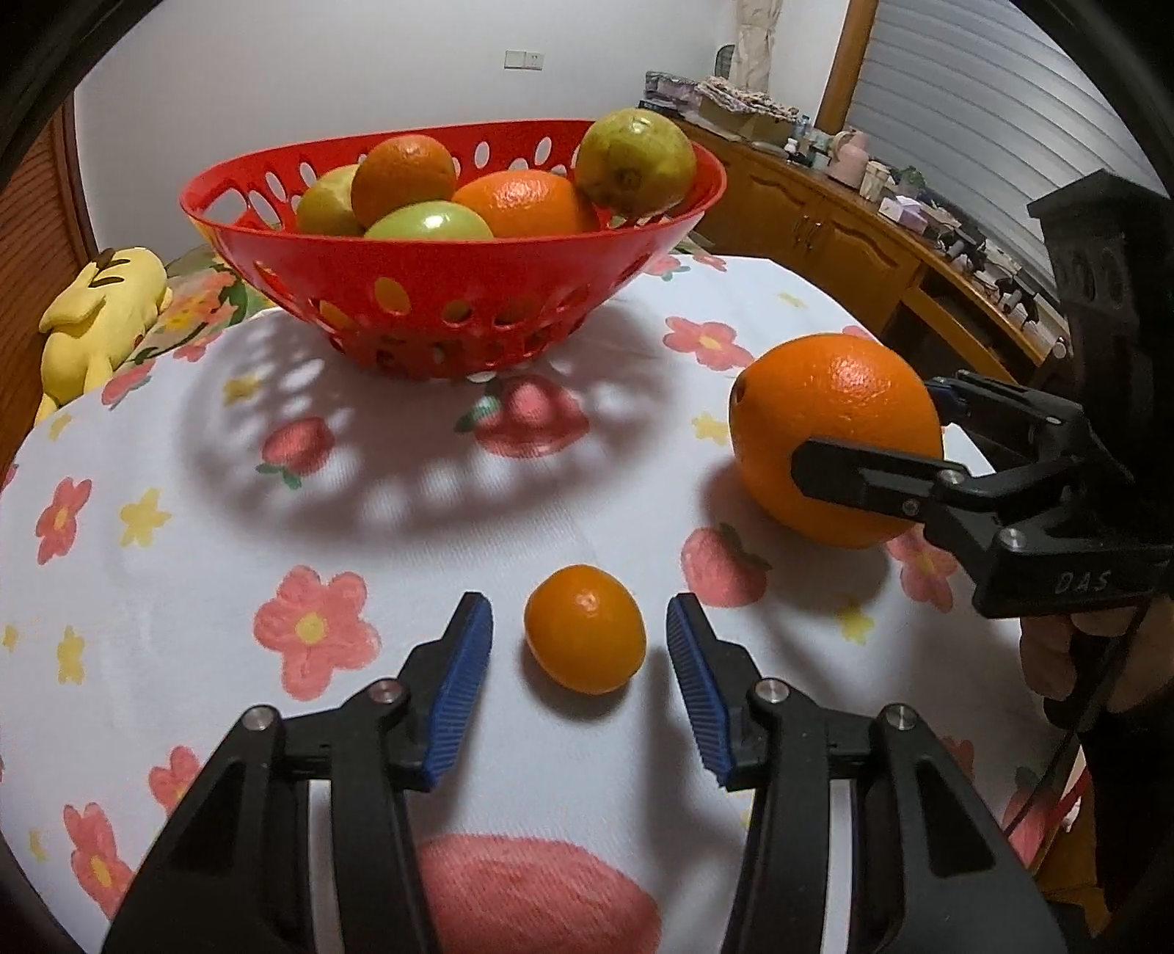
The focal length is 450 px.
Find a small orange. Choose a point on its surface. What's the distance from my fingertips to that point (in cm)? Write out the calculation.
Where the fingertips would meet: pixel (581, 605), depth ≈ 13.1 cm
Small orange: pixel (585, 628), depth ≈ 10.5 cm
Ahead = object depth - fingertip depth = 10.5 - 13.1 = -2.6 cm
Right of the fingertips ≈ 0.1 cm
Down from the fingertips ≈ -0.1 cm
Distance = sqrt(ahead^2 + right^2 + down^2) = sqrt((-2.6)^2 + 0.1^2 + (-0.1)^2) = 2.6 cm
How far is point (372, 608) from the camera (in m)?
0.127
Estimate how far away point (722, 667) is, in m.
0.084
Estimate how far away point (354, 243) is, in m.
0.088
